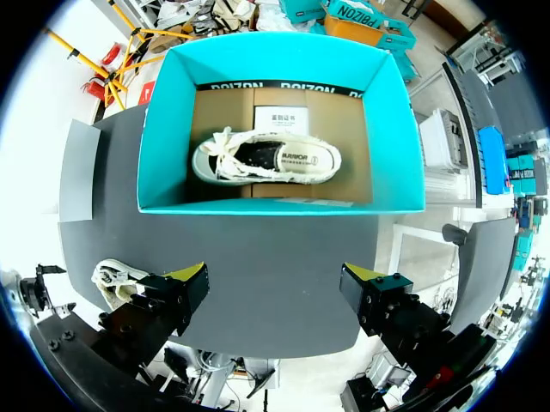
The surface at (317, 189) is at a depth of 342 mm.
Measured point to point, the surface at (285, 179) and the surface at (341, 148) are 164 mm apart.
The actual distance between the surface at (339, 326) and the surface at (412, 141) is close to 431 mm.
